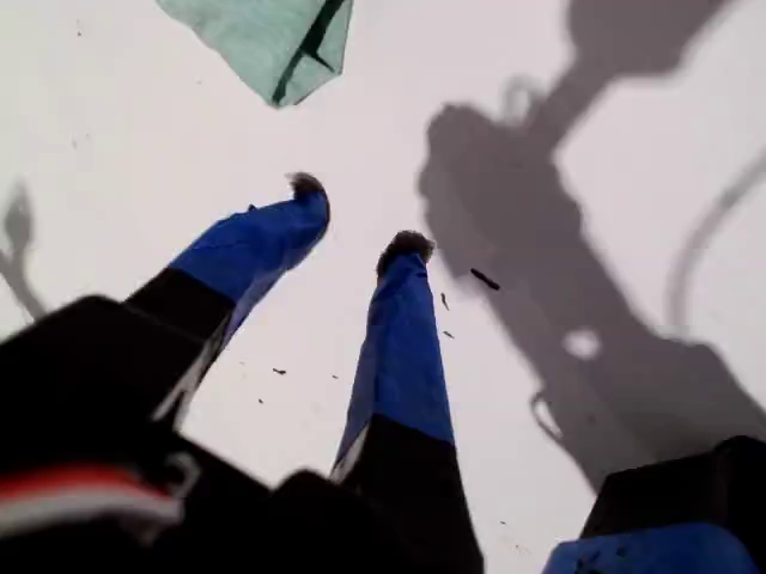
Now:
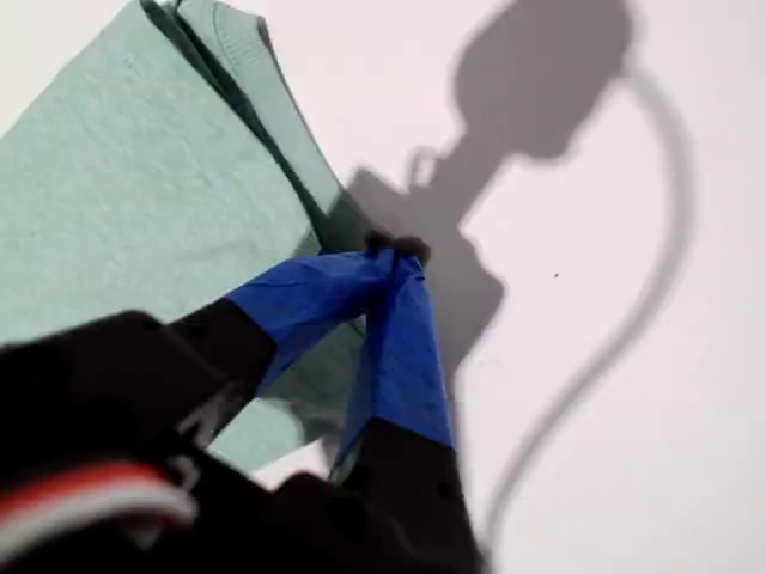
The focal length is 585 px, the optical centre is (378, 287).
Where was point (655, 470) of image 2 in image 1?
out of view
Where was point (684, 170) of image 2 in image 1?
out of view
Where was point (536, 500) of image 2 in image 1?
out of view
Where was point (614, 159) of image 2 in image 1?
out of view
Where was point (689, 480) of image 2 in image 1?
out of view
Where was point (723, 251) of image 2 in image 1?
out of view
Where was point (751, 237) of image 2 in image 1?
out of view
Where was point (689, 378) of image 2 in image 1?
out of view
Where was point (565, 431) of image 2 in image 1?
out of view
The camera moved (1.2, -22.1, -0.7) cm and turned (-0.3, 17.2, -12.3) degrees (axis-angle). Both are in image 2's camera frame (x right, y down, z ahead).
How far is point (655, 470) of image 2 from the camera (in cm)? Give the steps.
In image 1: out of view, so can't triangulate
Estimated depth ≈ 21.5 cm
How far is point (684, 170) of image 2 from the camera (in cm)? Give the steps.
In image 1: out of view, so can't triangulate
Estimated depth ≈ 18.6 cm
